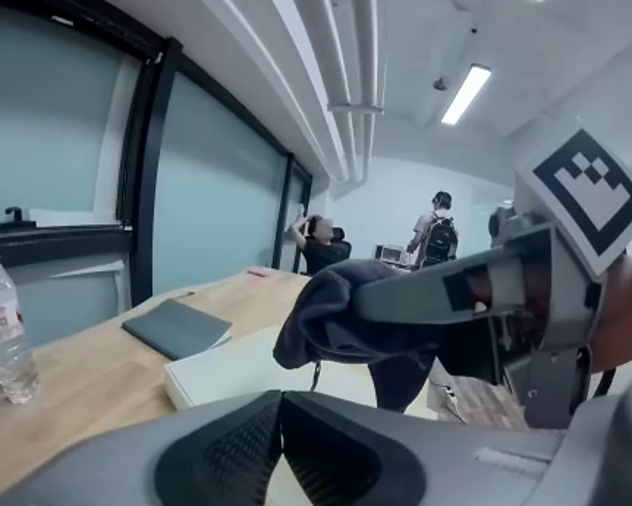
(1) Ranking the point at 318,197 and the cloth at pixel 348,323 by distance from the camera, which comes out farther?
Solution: point at 318,197
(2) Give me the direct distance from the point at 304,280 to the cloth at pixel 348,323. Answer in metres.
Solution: 1.005
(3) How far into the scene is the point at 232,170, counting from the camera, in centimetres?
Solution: 147.6
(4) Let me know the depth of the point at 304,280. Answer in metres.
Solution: 1.142
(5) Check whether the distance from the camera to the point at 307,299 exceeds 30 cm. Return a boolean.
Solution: false
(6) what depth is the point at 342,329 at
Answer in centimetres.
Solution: 14.5
